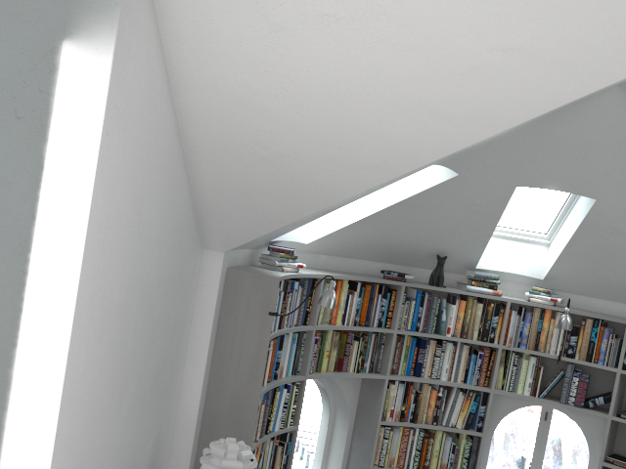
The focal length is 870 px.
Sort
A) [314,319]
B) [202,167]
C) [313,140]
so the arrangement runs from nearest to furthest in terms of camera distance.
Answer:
[313,140], [202,167], [314,319]

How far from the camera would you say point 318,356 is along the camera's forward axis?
21.8ft

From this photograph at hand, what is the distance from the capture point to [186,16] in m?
3.04

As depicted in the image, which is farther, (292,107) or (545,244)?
(545,244)

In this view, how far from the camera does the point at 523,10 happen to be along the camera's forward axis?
274 cm

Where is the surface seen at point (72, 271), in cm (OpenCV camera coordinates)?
(-74, 11, 263)

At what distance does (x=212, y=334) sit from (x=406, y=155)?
214 cm

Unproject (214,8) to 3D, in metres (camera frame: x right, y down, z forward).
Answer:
(-0.34, -0.77, 2.97)

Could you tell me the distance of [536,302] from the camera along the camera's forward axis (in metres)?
7.25

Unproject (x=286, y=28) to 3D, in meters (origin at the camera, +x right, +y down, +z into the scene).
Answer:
(-0.09, -0.71, 3.02)

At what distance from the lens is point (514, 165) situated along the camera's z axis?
20.0 feet

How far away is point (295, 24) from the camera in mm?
2991

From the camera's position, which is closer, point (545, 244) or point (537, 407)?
point (545, 244)

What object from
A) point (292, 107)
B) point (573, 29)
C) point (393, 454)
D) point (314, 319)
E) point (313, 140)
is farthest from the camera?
point (393, 454)

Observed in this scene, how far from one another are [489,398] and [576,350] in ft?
2.85

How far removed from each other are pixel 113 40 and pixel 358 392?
520 cm

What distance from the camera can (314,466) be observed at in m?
17.4

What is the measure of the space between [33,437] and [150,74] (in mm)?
1327

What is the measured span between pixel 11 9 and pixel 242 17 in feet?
2.55

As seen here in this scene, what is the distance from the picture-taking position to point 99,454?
10.8ft

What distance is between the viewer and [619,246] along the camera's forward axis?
22.0 ft

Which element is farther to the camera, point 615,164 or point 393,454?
point 393,454

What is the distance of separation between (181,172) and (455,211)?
3.07 meters
